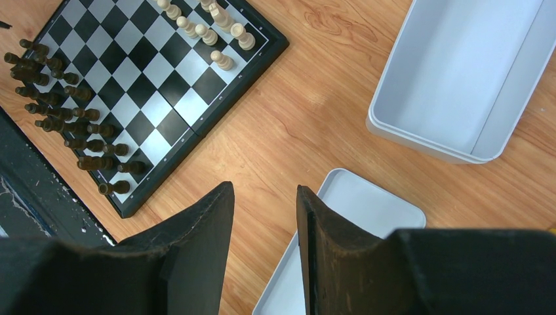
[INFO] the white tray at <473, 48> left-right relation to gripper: right
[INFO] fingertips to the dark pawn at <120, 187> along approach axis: 99 mm
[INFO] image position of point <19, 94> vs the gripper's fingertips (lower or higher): higher
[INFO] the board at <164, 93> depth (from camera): 327 mm
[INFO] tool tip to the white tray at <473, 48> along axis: 161 mm
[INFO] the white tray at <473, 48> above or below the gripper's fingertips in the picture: above
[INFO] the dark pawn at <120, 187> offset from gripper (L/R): 175 mm to the left
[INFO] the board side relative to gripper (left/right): left
